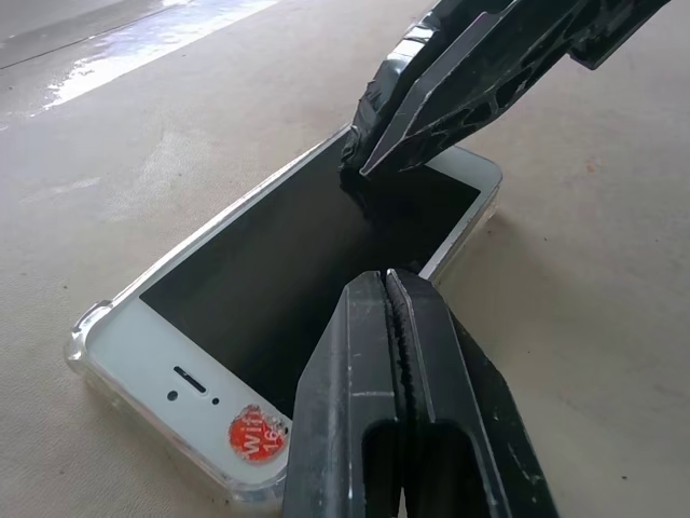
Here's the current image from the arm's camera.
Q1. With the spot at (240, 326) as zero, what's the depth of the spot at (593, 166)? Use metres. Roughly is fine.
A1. Around 0.07 metres deeper.

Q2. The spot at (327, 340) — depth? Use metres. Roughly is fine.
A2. The camera is 0.08 metres from the spot at (327, 340).

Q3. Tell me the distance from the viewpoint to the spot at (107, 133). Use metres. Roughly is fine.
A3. That's 0.15 metres.

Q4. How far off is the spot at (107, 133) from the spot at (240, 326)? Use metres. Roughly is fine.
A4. It comes to 0.10 metres.

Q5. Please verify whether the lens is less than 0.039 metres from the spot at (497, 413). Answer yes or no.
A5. no

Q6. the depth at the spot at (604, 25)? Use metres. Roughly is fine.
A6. The depth is 0.11 metres.

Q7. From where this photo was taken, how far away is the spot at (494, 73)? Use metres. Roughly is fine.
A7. I'd say 0.11 metres.

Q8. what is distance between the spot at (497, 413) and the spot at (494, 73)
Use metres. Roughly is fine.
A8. Somewhere around 0.08 metres.

